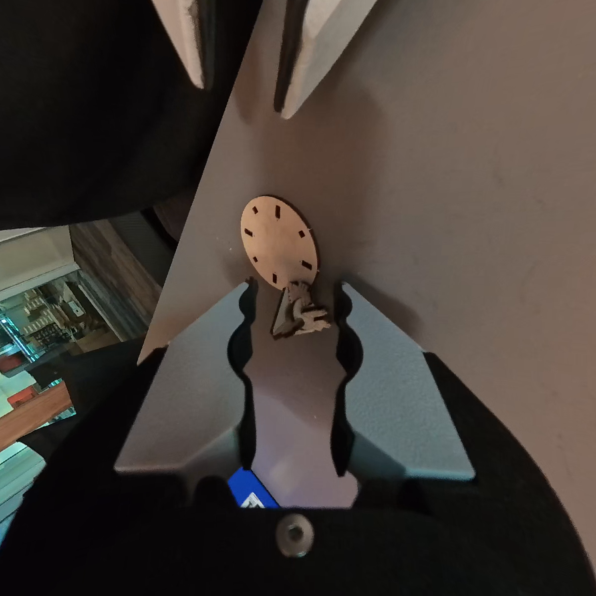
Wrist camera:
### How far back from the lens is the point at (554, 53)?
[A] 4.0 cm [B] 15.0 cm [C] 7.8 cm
[C] 7.8 cm

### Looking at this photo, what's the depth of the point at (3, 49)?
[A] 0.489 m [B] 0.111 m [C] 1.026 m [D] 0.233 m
[B] 0.111 m

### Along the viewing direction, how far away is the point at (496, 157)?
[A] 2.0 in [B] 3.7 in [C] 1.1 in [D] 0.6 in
[B] 3.7 in

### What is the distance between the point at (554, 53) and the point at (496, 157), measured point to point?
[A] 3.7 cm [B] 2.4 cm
[B] 2.4 cm

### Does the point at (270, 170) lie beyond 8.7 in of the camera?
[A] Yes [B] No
[B] No

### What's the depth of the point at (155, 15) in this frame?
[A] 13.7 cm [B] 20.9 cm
[A] 13.7 cm

